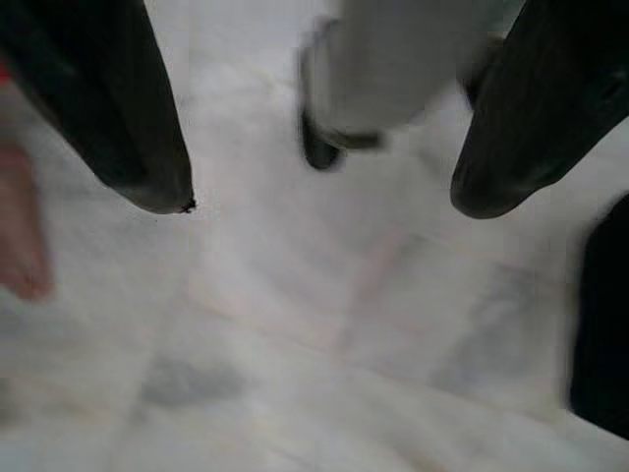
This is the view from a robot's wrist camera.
Along the depth axis, the spot at [142, 310] lies beyond the spot at [116, 164] by 540 mm.
Of the spot at [276, 93] and the spot at [522, 430], the one farther from the camera is the spot at [522, 430].
The depth at the spot at [169, 346] is 613 mm.
The spot at [132, 277] is at a depth of 603 mm.
Along the camera's viewing axis, the spot at [267, 59] is 563 mm out.
